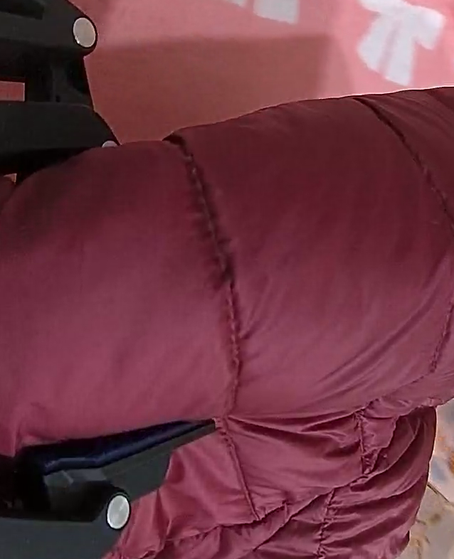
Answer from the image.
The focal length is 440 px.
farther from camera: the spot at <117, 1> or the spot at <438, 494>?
the spot at <438, 494>
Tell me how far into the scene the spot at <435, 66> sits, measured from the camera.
about 34.5 cm
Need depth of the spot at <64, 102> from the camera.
about 7.8 cm
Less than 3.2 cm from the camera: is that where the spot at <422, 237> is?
no
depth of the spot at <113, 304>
about 6.6 cm
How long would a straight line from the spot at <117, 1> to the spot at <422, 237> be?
about 20.1 cm
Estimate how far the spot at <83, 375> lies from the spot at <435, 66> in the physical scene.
about 41.3 cm
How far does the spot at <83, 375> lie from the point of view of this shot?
about 6.7 cm
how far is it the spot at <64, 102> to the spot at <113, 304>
about 4.3 cm
